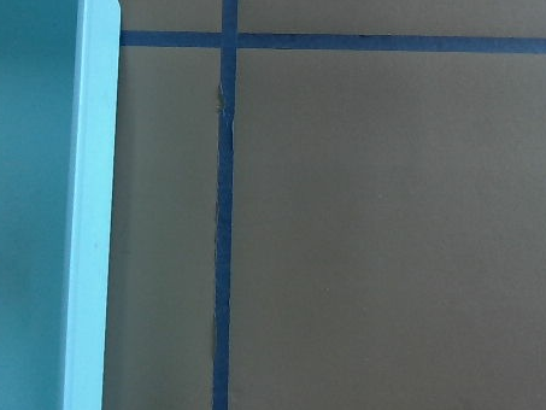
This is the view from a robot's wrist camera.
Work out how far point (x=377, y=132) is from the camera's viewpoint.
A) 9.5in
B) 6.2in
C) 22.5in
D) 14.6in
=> D
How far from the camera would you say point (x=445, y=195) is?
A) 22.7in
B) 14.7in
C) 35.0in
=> B
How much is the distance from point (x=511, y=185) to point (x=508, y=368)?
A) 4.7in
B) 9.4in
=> A
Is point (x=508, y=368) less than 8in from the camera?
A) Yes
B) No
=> B
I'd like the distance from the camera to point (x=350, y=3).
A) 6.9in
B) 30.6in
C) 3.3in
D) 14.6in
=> D
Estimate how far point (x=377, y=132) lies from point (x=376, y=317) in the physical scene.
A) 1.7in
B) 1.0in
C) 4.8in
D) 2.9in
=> C
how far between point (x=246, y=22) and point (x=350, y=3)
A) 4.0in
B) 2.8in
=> B
